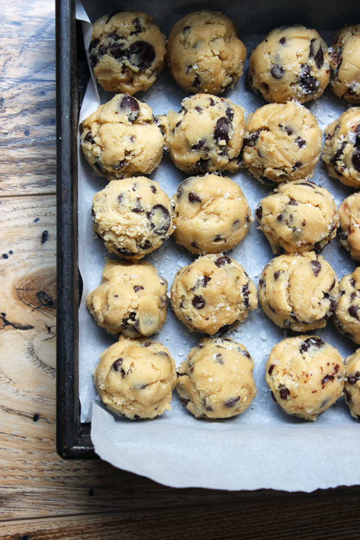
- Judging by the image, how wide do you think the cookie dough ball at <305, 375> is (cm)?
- It measures about 4.2 centimeters.
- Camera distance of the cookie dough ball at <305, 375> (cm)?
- 34.7 centimeters or so.
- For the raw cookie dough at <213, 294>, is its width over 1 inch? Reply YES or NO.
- YES.
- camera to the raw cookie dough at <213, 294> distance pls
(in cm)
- It's about 35.2 centimeters away.
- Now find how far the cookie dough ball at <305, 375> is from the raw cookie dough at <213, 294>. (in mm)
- Straight line: 60 millimeters.
